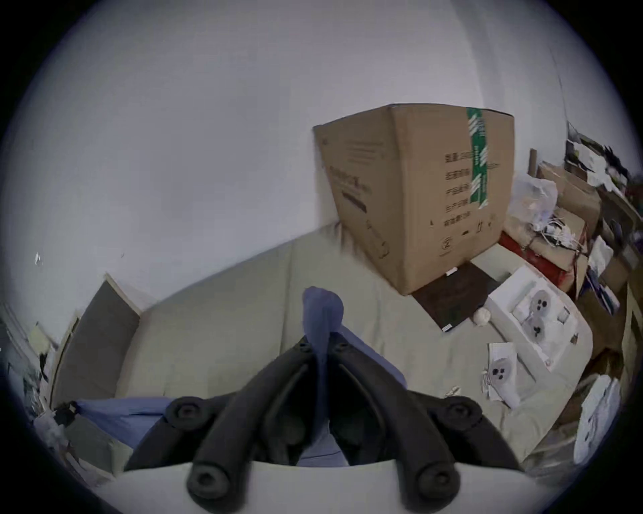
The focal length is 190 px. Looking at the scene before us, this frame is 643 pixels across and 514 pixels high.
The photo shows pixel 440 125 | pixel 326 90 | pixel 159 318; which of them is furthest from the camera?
pixel 159 318

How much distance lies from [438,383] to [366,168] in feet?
1.775

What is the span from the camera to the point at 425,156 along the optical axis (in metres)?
0.331

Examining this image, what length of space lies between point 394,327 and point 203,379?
64.2 centimetres

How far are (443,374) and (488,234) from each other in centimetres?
55.5

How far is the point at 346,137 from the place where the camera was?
44.8 cm

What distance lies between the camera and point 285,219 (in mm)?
955

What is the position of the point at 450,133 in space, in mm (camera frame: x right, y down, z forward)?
(297, -285, 312)

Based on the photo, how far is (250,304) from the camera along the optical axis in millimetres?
719

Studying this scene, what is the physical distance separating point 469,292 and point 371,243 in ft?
1.213

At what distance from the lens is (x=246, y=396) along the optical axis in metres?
0.054

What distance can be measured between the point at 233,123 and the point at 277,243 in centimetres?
64.3

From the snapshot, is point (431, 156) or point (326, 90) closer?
point (431, 156)

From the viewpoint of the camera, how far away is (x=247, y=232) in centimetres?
92.8

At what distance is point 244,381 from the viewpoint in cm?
45.6

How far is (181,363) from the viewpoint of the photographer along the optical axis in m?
0.548

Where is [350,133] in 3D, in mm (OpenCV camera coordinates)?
(74, -317, 417)

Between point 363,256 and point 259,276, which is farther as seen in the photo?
point 259,276

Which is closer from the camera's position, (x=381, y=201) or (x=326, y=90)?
(x=381, y=201)

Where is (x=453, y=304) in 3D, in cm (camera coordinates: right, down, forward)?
(38.4, 13.6, 46.0)

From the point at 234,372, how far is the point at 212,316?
12.81 inches

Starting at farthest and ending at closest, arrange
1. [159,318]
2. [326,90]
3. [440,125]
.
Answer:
[159,318] → [326,90] → [440,125]

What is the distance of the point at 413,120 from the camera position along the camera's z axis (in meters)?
0.287
